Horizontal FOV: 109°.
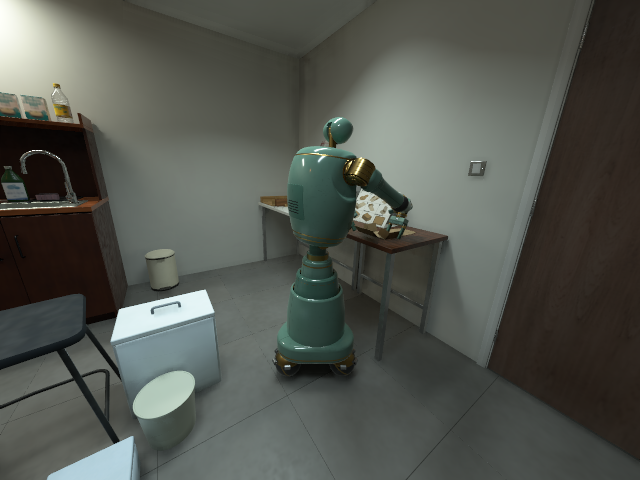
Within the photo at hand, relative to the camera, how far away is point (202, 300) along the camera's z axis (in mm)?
1318

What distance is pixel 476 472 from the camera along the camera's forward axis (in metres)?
0.970

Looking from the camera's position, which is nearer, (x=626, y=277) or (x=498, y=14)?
(x=626, y=277)

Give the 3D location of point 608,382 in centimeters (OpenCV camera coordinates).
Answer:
(134.3, 66.3, 107.1)

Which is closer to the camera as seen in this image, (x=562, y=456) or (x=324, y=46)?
(x=562, y=456)

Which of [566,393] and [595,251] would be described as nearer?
[595,251]

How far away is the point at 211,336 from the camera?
1.241 m

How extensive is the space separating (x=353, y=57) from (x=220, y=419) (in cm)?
282.5

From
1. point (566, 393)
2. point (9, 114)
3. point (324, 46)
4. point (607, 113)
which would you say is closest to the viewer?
point (607, 113)

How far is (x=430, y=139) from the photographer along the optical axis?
160.3 cm

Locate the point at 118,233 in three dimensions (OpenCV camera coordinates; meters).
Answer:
(-1.971, -0.064, 2.250)

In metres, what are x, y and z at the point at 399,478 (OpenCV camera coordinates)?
(0.326, 0.978, 0.943)

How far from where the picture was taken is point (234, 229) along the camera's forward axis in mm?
2868

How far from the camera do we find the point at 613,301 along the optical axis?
1026mm

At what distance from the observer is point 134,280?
2.420 metres

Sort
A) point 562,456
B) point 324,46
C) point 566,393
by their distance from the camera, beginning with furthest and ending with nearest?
point 324,46, point 566,393, point 562,456

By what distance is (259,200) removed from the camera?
295.3cm

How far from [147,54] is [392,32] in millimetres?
2111

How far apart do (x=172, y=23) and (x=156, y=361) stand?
2792mm

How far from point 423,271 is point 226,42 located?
2919 mm

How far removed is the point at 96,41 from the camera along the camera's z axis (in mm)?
1869

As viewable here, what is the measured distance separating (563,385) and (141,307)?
2267 millimetres

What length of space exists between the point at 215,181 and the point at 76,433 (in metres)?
2.199
